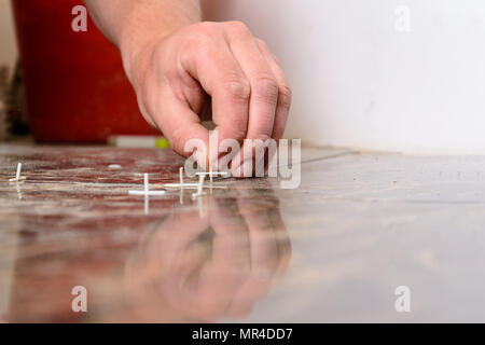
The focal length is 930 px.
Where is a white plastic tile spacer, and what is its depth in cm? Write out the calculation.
Pixel: (147, 189)
Edges: (128, 191), (164, 191)
Apparent span = 164 − 128 = 36 px
Actual span ≈ 2.2 cm
Depth = focal length × actual span / apparent span = 930 × 2.2 / 36 = 56.8 cm
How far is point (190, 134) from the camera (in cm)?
67.0
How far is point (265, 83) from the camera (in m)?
0.666
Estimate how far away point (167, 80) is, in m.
0.708
